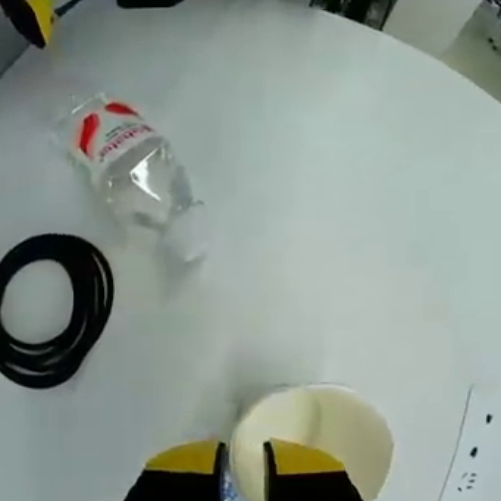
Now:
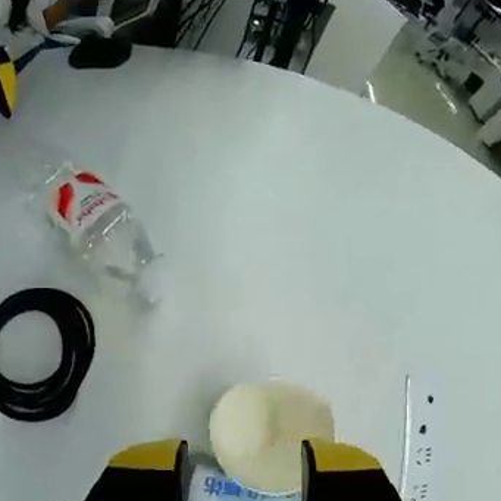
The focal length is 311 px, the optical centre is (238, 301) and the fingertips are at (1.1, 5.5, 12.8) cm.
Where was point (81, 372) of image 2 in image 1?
[94, 334]
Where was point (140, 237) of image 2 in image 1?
[179, 179]
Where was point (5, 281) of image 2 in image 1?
[19, 225]
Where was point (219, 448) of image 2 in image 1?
[240, 447]
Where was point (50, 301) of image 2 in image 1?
[65, 249]
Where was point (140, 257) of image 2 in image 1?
[176, 203]
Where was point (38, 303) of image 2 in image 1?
[52, 251]
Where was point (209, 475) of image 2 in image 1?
[228, 478]
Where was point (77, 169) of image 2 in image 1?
[108, 99]
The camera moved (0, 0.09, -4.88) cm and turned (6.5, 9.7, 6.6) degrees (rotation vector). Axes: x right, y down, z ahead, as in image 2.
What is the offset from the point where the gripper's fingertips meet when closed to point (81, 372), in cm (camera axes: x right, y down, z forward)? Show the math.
Match in image 1: (94, 334)
Lens distortion: too large to triangulate
Estimated depth: about 20.7 cm
Right of the camera: about -11.7 cm
Down from the camera: about 5.3 cm
Offset = (right, down, depth) - fingertips = (-11.7, 5.3, 20.7) - (1.1, 5.5, 12.8) = (-12.8, -0.2, 7.9) cm
Between the fingers? no
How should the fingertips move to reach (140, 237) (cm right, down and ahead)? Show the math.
Match in image 1: (179, 179)
Lens distortion: small
Without the rotation = (179, 179) rotated by (-6.5, -9.7, -6.6) degrees = (113, 224)
Shift in x = 113 - 140 = -27 px
Pixels from centre = 113 - 238 = -125 px
Depth = (focal length * move right - pixels from centre * move ahead) / shift = (311 * 0 - (-125) * (-4.88)) / (-27) = (0 - 610) / (-27) = -610 / (-27) = 22.6 cm
Right of the camera: about -7.5 cm
Down from the camera: about -4.9 cm
Offset = (right, down, depth) - fingertips = (-7.5, -4.9, 22.6) - (1.1, 5.5, 12.8) = (-8.6, -10.4, 9.8) cm
Between the fingers? no
